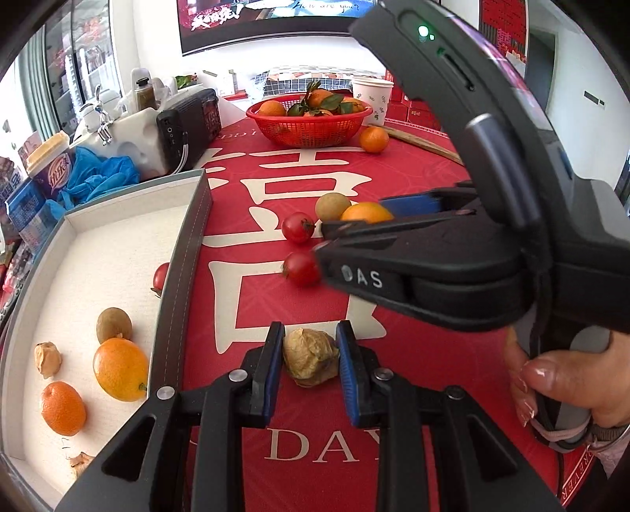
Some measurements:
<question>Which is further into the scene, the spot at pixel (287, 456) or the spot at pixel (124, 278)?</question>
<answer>the spot at pixel (124, 278)</answer>
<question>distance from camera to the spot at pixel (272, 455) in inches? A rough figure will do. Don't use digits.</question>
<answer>four inches</answer>
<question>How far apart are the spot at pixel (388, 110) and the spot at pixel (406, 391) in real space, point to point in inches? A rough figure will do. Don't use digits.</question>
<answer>fifty-eight inches</answer>
